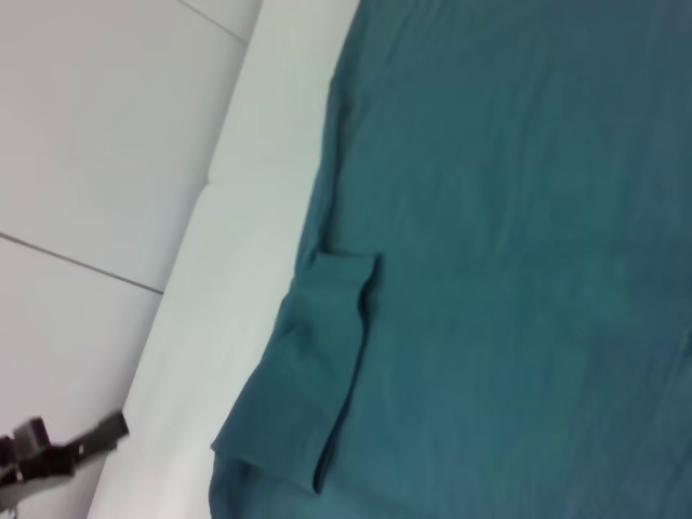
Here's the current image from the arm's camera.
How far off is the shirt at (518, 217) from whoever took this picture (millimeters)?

418

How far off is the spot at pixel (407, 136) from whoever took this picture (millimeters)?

550

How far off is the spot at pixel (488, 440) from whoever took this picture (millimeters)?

374

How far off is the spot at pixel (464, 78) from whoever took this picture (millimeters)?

518

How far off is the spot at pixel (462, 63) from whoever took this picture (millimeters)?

527

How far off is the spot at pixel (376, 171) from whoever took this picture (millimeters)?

567

